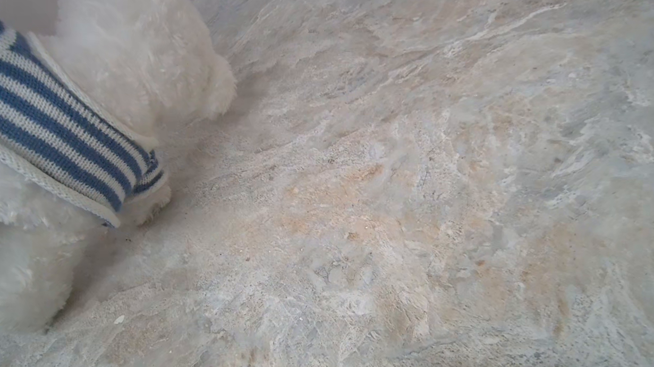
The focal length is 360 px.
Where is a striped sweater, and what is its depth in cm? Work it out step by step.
Position in the image: (5, 98)
Opposite edges: (0, 160), (54, 62)
Apparent span = sqrt((54 - 0)^2 + (160 - 62)^2) = 112 px
Real span: about 7.1 cm
Distance = focal length * real span / apparent span = 360 * 7.1 / 112 = 22.8 cm
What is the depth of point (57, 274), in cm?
29.1
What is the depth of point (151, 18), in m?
0.282
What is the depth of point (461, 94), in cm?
32.0
